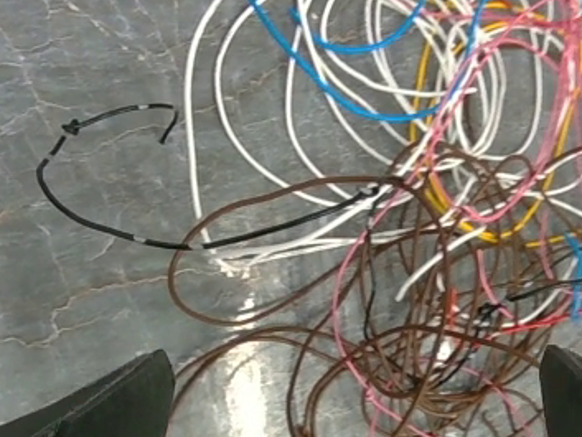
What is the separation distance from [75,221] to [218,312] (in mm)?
58

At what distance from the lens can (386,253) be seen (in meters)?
0.26

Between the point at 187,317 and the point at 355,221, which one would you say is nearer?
the point at 187,317

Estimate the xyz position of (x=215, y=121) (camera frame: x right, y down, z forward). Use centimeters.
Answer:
(-2.6, -3.4, 24.0)

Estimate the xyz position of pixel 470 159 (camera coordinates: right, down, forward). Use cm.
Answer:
(7.1, -2.3, 25.1)

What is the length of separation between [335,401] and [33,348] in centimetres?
11.2

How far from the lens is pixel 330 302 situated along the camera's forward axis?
0.832ft

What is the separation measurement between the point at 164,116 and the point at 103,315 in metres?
0.07

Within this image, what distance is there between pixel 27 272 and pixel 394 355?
0.14 meters

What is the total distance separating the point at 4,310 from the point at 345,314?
0.396ft

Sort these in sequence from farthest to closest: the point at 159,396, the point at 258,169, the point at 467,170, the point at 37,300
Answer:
1. the point at 467,170
2. the point at 258,169
3. the point at 37,300
4. the point at 159,396

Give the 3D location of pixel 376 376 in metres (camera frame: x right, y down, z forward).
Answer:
(0.035, 0.065, 0.258)

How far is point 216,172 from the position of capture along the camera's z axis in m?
0.24

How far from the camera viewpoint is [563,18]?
29.8 centimetres

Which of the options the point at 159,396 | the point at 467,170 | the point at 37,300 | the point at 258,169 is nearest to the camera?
the point at 159,396

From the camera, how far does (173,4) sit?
0.24 m

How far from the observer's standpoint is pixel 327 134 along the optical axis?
255 mm

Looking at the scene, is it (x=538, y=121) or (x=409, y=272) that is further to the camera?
(x=538, y=121)

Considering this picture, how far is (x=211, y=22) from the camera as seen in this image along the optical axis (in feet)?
0.79

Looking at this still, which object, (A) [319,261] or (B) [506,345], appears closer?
(A) [319,261]

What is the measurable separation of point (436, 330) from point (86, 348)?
131mm

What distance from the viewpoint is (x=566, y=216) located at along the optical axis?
0.972ft

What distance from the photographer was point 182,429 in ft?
0.76
